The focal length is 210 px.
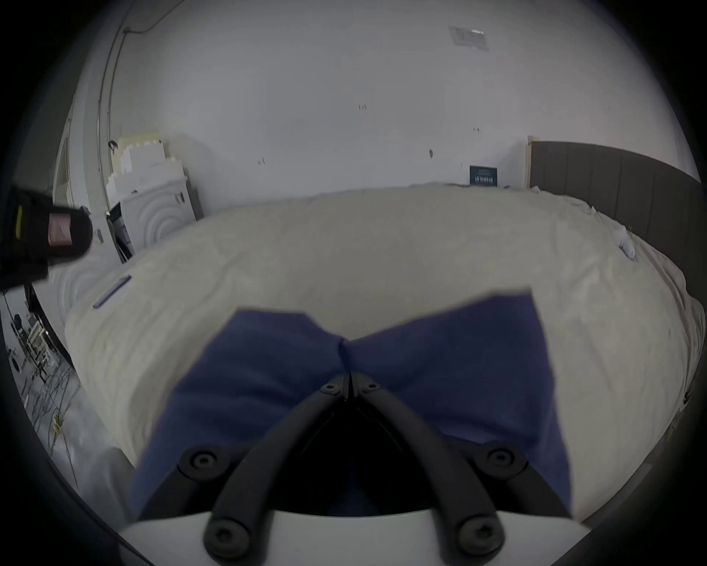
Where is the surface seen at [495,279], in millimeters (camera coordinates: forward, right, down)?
(211, 166, -5)

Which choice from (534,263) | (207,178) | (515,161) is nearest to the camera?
(534,263)

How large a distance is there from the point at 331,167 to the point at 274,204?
0.388 meters

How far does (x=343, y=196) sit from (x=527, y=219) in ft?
2.092

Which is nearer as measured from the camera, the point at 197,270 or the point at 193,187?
the point at 197,270

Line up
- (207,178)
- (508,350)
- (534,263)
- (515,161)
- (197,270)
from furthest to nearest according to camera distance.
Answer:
(207,178)
(515,161)
(197,270)
(534,263)
(508,350)

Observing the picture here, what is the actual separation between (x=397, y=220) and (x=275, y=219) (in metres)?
0.360

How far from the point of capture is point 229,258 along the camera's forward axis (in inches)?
13.80

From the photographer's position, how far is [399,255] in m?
0.278

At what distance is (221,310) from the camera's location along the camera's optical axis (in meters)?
0.214

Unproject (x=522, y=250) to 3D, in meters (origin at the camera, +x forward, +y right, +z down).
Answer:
(0.260, 0.268, -0.053)

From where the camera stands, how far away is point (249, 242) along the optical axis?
40.7 centimetres

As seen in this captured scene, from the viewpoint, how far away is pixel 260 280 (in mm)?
263

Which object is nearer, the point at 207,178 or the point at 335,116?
the point at 335,116

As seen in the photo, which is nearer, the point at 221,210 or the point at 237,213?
the point at 237,213

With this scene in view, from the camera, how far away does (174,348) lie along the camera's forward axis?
0.162 metres

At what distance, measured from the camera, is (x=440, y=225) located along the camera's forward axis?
363 millimetres

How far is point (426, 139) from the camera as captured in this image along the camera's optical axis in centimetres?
89.0

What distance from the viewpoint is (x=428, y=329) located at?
15.9 centimetres

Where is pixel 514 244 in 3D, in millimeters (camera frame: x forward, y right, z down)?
(277, 267, -66)

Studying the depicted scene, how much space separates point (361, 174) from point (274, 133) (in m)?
0.584

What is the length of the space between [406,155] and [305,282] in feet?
3.398

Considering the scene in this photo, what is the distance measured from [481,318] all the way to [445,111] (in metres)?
1.177
